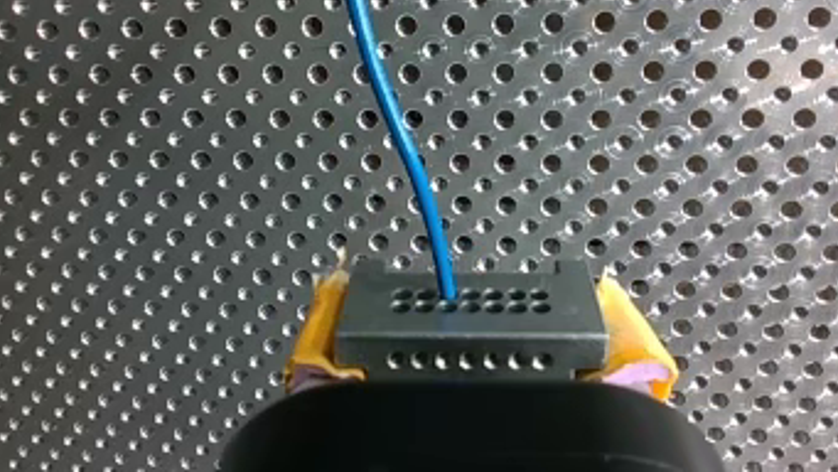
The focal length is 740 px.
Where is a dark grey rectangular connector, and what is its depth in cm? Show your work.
Position in the image: (519, 330)
Endpoints: (340, 320), (600, 320)
Size in pixels = 600 - 340 = 260 px
Actual size ≈ 3.9 cm
Distance from the camera = focal length × actual size / size in pixels = 740 × 3.9 / 260 = 11.1 cm
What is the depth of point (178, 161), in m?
0.342
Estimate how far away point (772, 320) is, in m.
0.335
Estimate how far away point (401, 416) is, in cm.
8.0
